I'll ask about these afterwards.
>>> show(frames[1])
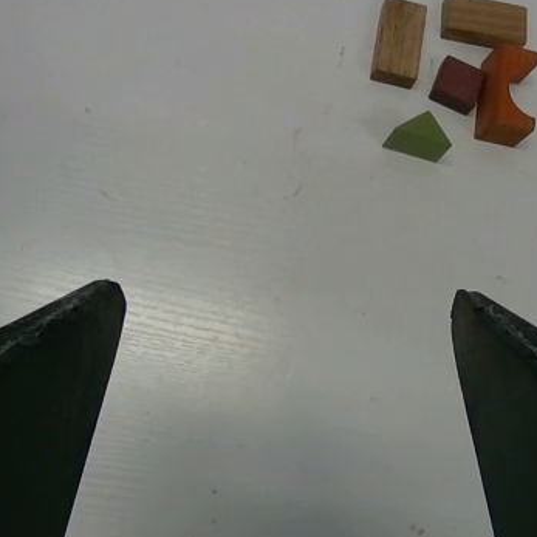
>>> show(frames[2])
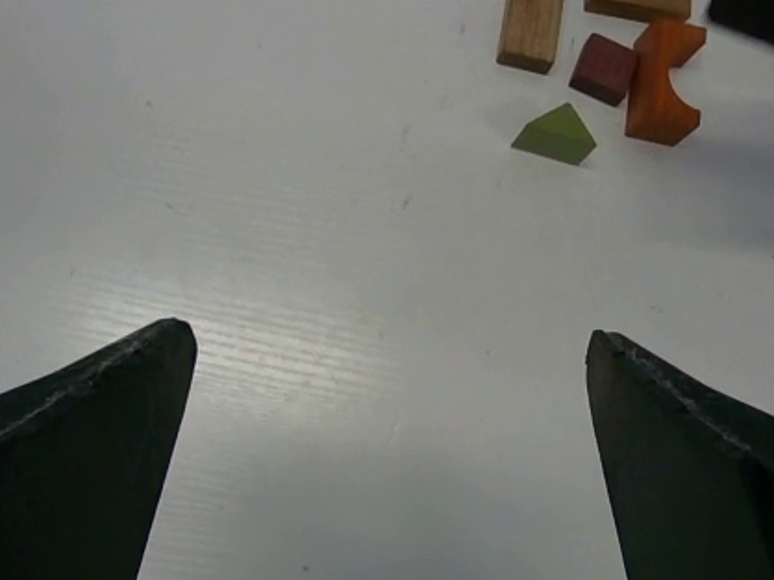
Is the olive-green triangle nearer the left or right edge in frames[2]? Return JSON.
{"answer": "right"}
